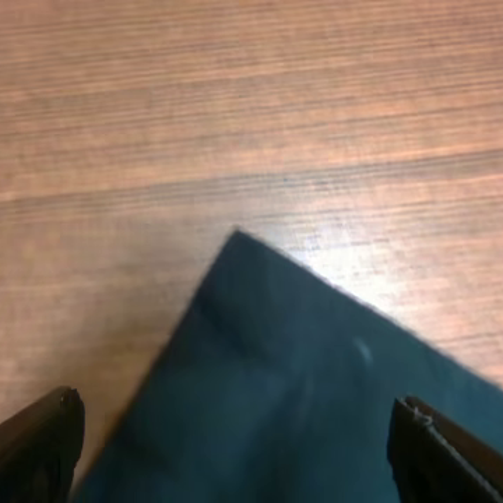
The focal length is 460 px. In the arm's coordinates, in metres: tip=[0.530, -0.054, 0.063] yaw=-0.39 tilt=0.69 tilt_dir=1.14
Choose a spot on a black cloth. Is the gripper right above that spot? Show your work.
Black cloth: at (256, 421)
Going straight down, the gripper lands at: (231, 391)
Error right in the picture ≈ 0.009 m
Error up in the picture ≈ -0.009 m
Picture right, in the arm's axes = (cos(yaw), sin(yaw)) = (cos(-0.39), sin(-0.39)) = (0.925, -0.380)
Picture up, in the arm's axes = (-sin(yaw), cos(yaw)) = (0.380, 0.925)
Move = error right × picture right + error up × picture up = 0.009 × (0.925, -0.380) + (-0.009) × (0.380, 0.925) = (0.005, -0.012) m
New position = tip + move = (0.530, -0.054) + (0.005, -0.012) = (0.535, -0.066) m
Length of the move = √(0.005² + (-0.012)²) = 0.013 m
Lined up (within 0.02 m)? 0.013 < 0.02, so yes
